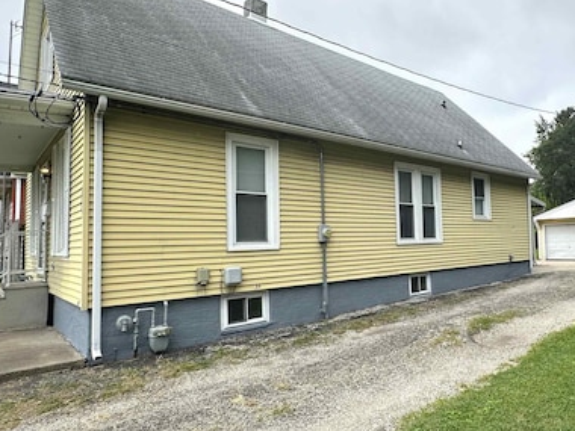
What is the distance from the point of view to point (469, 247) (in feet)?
35.7

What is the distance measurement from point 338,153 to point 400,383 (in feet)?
16.5

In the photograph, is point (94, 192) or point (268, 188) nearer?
point (94, 192)

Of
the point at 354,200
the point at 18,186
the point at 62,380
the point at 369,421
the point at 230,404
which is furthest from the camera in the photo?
the point at 18,186

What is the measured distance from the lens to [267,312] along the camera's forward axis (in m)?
7.33

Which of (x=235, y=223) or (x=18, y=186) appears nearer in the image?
(x=235, y=223)

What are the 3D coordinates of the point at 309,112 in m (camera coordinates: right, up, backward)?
(0.48, 1.99, -8.20)

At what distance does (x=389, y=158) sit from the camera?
30.4 ft

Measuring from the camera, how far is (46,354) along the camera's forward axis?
6.27 meters

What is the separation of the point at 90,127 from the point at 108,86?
61cm

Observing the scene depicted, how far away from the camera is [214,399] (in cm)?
440

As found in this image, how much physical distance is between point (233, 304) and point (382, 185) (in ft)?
13.5

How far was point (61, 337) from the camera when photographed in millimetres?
7296

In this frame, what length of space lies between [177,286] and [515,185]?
11094 mm

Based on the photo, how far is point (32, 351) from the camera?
6497 millimetres

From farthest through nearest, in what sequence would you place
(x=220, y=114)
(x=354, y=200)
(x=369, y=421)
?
(x=354, y=200) → (x=220, y=114) → (x=369, y=421)

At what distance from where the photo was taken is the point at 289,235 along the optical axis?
7557 mm

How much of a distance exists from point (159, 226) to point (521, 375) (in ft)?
16.4

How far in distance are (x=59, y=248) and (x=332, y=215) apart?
458 cm

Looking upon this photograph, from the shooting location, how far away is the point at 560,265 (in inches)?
665

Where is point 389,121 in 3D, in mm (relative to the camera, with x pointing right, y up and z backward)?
(2548, 2315, -10128)

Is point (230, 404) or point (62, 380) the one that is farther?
point (62, 380)

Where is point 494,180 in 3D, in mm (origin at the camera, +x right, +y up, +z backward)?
(6256, 1063, -11918)
